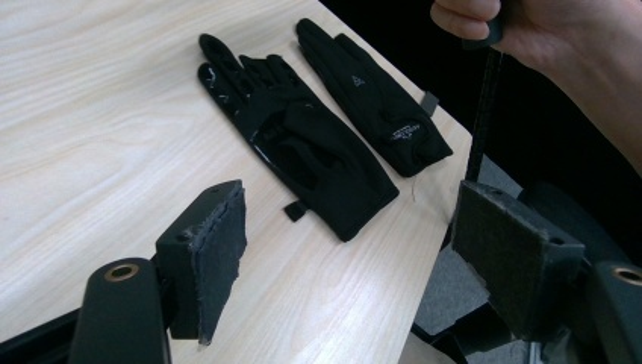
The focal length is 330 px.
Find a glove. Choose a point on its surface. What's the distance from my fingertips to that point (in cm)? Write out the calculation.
Where the fingertips would meet: pixel (349, 203), depth ~ 11.4 cm
Glove: pixel (391, 120), depth ~ 34.8 cm
Ahead = object depth - fingertip depth = 34.8 - 11.4 = 23.4 cm
Right of the fingertips ~ 6.5 cm
Down from the fingertips ~ -7.3 cm
Distance = sqrt(ahead**2 + right**2 + down**2) = sqrt(23.4**2 + 6.5**2 + (-7.3)**2) = 25.4 cm
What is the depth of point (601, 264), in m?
0.06
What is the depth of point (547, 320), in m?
0.07
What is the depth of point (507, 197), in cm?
8.8
